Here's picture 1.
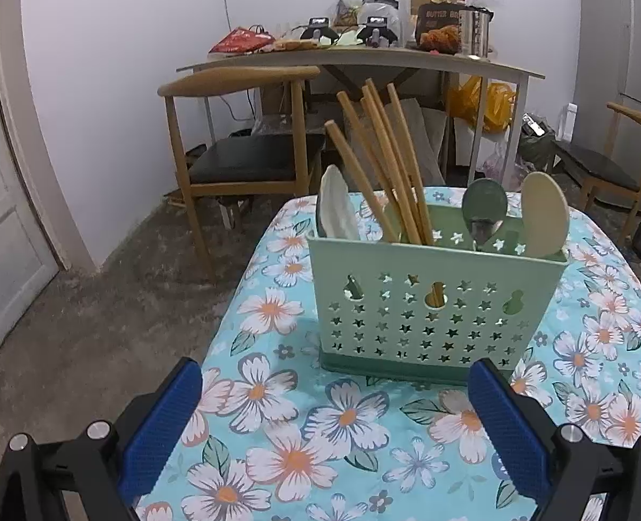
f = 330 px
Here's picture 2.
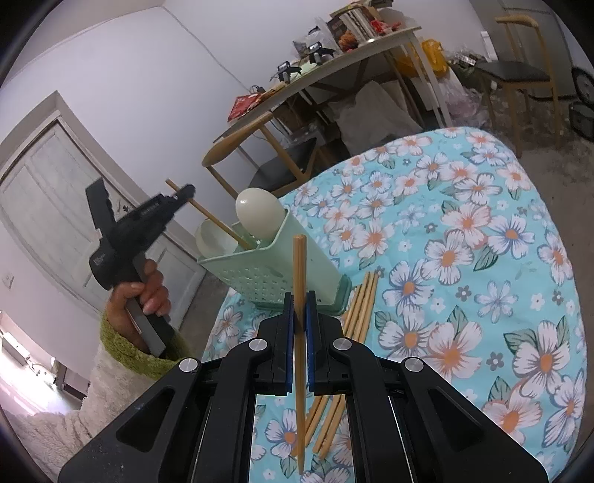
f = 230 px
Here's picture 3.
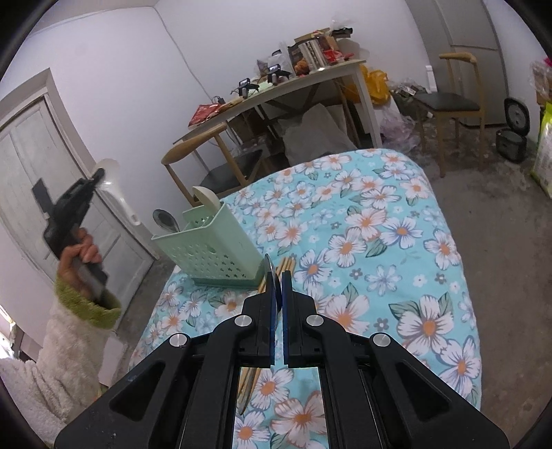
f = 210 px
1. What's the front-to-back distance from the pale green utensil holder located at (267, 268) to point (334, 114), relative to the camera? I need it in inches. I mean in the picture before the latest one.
41.7
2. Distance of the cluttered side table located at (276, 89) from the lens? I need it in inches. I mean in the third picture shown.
34.0
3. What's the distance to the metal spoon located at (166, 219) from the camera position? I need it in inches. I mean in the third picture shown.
14.8
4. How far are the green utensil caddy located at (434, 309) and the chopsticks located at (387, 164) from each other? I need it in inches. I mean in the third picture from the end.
4.4
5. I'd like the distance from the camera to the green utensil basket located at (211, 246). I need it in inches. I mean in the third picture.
11.8
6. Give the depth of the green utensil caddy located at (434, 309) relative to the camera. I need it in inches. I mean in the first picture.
8.9
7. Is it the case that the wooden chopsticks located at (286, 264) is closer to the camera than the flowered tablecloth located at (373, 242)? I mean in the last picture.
no
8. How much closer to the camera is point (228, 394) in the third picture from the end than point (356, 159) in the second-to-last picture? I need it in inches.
7.4
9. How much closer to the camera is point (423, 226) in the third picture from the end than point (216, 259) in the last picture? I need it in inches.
2.8
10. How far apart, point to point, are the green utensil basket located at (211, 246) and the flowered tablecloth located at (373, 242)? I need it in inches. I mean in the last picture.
9.4
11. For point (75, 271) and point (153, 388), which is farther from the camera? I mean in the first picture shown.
point (75, 271)
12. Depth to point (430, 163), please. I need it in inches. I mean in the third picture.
43.0
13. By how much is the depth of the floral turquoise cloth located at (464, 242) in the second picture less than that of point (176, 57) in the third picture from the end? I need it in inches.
51.5
